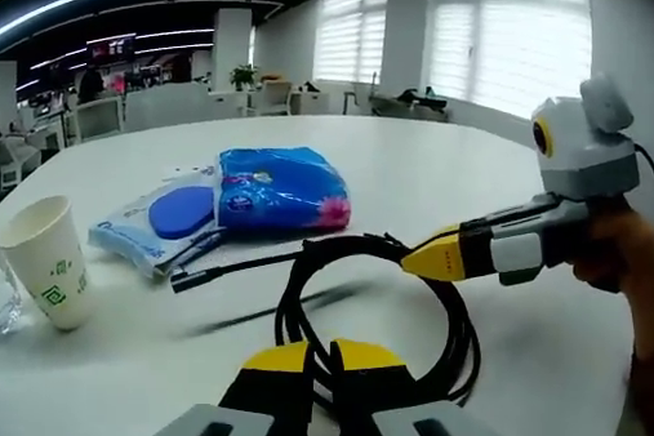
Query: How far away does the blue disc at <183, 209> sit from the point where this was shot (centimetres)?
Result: approximately 26.6 cm
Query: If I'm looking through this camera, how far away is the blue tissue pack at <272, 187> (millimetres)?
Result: approximately 257 mm
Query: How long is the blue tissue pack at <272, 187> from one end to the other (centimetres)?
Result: approximately 12.5 cm
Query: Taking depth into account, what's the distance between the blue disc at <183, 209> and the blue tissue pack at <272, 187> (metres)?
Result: approximately 0.106 m
